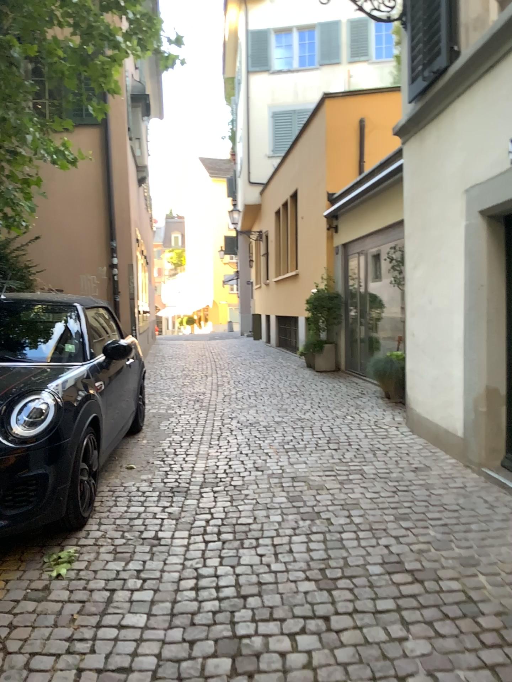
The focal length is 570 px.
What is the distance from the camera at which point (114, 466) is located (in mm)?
4551

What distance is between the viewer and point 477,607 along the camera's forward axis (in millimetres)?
2367

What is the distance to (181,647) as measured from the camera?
2.21 meters

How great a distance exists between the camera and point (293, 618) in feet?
7.77

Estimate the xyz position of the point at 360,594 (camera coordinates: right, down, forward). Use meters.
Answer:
(0.47, 1.16, 2.52)

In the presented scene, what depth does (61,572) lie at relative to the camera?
110 inches

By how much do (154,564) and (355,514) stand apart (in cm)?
127

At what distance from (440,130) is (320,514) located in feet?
10.5

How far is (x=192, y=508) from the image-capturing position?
368cm

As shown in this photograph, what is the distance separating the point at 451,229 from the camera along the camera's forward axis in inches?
175

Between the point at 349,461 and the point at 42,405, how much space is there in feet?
8.37

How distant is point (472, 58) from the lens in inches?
151

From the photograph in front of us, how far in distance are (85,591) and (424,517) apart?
1957 millimetres

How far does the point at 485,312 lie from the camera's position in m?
4.02

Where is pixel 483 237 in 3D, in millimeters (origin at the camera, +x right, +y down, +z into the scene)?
(1619, -686, 4020)

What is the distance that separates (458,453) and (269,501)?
162 centimetres

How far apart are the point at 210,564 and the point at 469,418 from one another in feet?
7.45

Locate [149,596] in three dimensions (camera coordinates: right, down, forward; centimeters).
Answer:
(-48, 121, 259)
